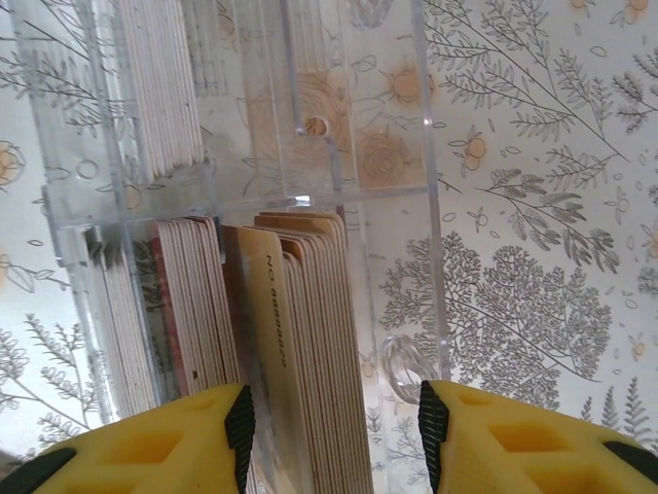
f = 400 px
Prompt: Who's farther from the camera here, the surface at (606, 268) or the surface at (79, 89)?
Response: The surface at (606, 268)

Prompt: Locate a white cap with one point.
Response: No white cap visible

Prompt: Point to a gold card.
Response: (262, 340)

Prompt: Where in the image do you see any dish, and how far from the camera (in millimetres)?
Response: Can't see any dish

